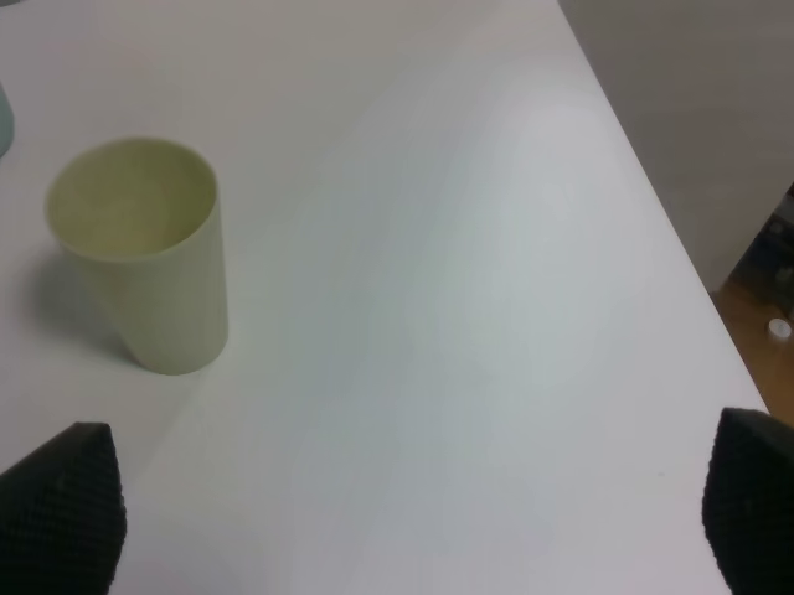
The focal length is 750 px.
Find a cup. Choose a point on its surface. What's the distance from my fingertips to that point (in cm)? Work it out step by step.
Where the fingertips would meet: at (415, 486), depth ≈ 12.0 cm
Cup: at (133, 210), depth ≈ 35.4 cm
Forward = object depth − fingertip depth = 35.4 − 12.0 = 23.4 cm
Right of the fingertips ≈ -12.6 cm
Down from the fingertips ≈ -7.1 cm
Distance = √(forward² + right² + down²) = √(23.4² + (-12.6)² + (-7.1)²) = 27.5 cm
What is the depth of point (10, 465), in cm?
35.0
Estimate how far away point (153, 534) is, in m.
0.338
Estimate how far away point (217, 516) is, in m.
0.346
